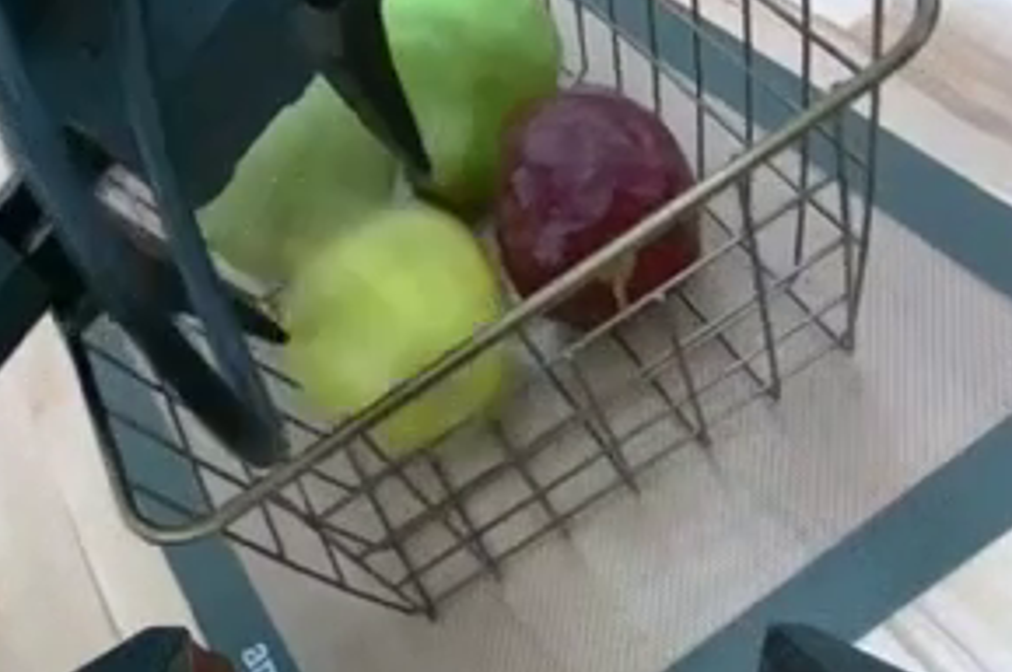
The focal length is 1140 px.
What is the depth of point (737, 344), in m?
0.371
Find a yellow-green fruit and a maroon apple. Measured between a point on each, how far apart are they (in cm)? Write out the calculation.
Yellow-green fruit: at (379, 320), depth ~ 34.7 cm
Maroon apple: at (590, 180), depth ~ 34.9 cm
Difference in the image plane ~ 7.8 cm
Depth difference = 34.9 - 34.7 = 0.2 cm
Straight-line distance = sqrt(difference in the image plane**2 + depth difference**2) = sqrt(7.8**2 + 0.2**2) = 7.8 cm
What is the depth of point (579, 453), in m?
0.375
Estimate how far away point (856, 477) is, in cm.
33.2
